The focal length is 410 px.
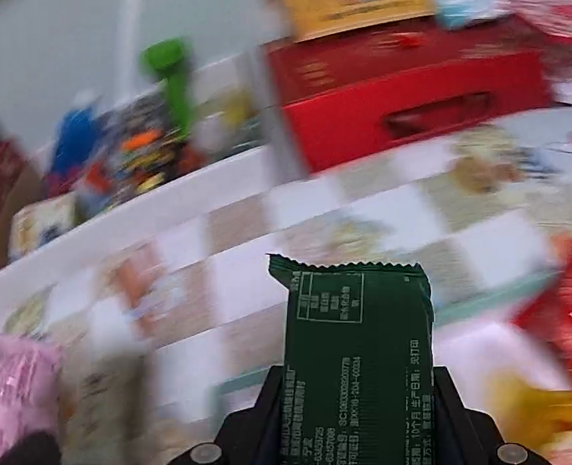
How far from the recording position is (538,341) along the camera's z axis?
0.206 metres

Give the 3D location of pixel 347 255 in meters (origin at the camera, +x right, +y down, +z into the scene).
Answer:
(0.046, 0.017, 0.304)

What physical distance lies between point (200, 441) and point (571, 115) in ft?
1.514

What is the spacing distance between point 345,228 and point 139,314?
18.4cm

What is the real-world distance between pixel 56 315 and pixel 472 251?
373 millimetres

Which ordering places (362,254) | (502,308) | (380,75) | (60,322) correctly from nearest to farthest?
(502,308) < (362,254) < (60,322) < (380,75)

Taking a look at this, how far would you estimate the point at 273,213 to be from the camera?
0.353m

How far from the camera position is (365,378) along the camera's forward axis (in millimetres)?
99

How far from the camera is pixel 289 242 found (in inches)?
12.89

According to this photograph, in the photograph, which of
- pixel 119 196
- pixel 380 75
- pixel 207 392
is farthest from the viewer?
pixel 119 196

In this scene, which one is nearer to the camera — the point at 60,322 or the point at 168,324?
the point at 168,324

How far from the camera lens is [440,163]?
34.0cm

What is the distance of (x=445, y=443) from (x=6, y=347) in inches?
6.91

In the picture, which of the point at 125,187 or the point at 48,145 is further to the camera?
the point at 48,145

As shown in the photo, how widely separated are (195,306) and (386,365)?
235 mm

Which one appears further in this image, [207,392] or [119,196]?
[119,196]

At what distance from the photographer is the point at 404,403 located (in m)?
0.092

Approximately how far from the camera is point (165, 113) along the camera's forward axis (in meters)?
0.574

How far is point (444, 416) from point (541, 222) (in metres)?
0.247

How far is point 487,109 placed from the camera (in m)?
0.431

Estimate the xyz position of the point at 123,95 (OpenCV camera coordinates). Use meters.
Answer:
(-0.271, -0.224, 0.609)

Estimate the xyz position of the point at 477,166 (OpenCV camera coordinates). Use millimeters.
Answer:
(165, -61, 325)

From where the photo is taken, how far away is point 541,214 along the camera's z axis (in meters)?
0.271
